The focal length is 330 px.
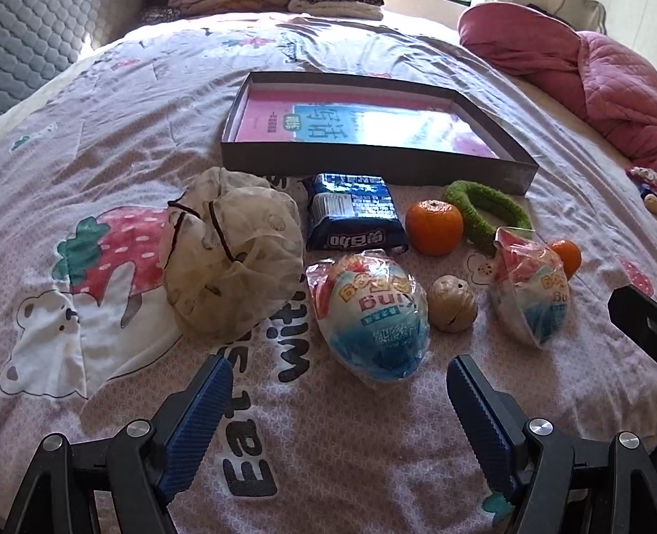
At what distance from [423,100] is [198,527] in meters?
0.53

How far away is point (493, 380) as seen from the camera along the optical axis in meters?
0.16

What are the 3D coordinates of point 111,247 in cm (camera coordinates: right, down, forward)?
(-14.8, -1.4, 19.2)

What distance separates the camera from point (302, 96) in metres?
0.40

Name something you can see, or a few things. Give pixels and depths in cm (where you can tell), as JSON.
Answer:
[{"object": "walnut", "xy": [452, 304], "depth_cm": 17.3}, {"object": "blue snack pack", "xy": [354, 217], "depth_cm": 20.1}, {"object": "patterned quilt", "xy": [79, 236], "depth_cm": 19.3}, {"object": "beige mesh bag", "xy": [233, 252]}, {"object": "shallow dark box", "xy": [375, 160], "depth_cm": 26.0}, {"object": "green ring", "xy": [492, 206]}]

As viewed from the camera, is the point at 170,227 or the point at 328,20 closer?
the point at 170,227

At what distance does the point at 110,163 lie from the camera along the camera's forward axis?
0.27 metres

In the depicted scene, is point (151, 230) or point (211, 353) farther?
point (151, 230)

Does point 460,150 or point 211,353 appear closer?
point 211,353

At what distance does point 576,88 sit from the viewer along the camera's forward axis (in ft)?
1.98

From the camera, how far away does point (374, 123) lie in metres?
0.35

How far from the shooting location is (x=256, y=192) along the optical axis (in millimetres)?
168

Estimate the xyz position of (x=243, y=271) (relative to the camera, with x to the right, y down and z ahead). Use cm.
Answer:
(-4.2, 0.2, 15.9)

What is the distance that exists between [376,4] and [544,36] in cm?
72.6

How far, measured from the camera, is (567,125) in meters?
0.55

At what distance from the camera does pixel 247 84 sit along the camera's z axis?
1.214 feet

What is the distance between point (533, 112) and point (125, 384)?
695mm

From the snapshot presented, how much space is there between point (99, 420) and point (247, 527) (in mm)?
92
